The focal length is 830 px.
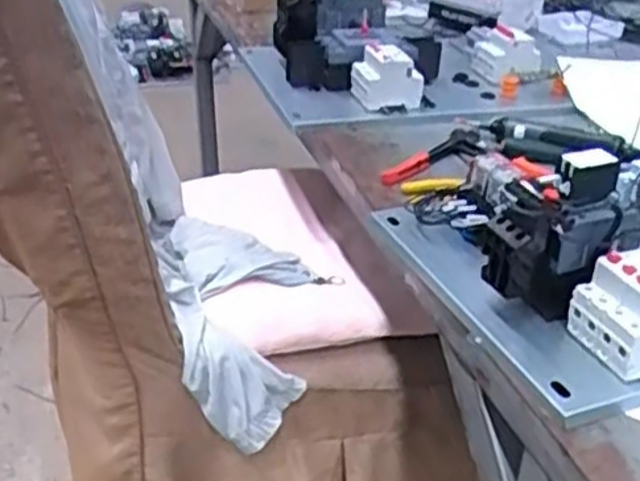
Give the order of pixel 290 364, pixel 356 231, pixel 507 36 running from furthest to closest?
pixel 507 36, pixel 356 231, pixel 290 364

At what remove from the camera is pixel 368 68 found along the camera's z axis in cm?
108.7

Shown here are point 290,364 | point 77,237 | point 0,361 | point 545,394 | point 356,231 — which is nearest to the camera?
point 545,394

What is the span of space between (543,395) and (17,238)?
0.504 metres

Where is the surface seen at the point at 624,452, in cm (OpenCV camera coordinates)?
(21.0, 14.6, 56.3)

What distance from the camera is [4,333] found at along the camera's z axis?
1.622 m

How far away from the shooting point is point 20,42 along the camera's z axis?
661 millimetres

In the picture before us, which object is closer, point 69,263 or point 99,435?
point 69,263

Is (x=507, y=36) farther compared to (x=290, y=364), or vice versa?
(x=507, y=36)

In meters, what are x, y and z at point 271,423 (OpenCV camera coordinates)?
(-0.051, 0.194, 0.880)

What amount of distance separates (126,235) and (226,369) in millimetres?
191

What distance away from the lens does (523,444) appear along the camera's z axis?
0.624 m

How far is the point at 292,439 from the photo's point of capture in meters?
0.943

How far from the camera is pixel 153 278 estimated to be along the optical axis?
813 millimetres

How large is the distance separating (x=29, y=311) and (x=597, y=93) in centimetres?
117.9

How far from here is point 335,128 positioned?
1.062 meters

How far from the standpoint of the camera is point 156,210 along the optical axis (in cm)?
106.2

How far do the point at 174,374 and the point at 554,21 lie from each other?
102.3cm

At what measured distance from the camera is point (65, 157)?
2.304 ft

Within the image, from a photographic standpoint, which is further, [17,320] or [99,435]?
[17,320]

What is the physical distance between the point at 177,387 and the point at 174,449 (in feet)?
0.277

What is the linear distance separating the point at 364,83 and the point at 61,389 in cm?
53.1

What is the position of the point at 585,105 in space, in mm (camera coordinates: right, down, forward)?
(379, -193, 1164)
